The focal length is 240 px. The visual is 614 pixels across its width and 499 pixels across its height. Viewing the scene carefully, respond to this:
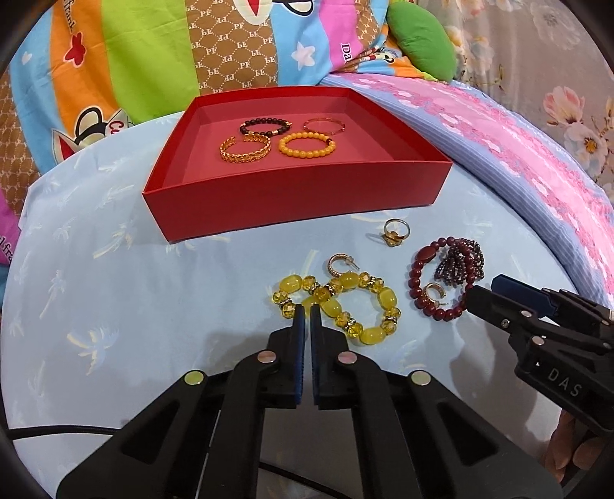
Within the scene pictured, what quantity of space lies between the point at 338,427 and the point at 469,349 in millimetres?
99

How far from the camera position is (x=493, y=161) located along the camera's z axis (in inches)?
9.13

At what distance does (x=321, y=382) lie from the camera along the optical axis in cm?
6.9

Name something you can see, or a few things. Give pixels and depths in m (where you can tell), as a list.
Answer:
- dark red bead bracelet (441, 280)
- yellow bead bracelet (346, 303)
- green cushion (421, 38)
- red tray (292, 200): 0.160 m
- gold ring (395, 232)

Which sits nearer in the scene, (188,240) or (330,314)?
(330,314)

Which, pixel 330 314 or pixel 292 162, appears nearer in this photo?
pixel 330 314

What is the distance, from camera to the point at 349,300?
14.2 centimetres

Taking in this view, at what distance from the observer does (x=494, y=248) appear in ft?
0.583

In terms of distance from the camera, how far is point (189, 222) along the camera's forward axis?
150mm

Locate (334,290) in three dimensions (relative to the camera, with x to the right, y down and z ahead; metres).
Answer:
(0.017, 0.025, 0.144)

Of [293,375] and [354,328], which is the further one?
[354,328]

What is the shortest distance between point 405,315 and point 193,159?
0.259 m

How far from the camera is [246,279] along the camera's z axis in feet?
0.485

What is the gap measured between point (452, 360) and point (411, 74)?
754 millimetres

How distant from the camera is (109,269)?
0.467 ft

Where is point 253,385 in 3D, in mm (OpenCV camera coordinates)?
(-16, 41, 62)

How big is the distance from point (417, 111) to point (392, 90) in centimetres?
11.4

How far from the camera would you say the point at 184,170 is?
0.213m
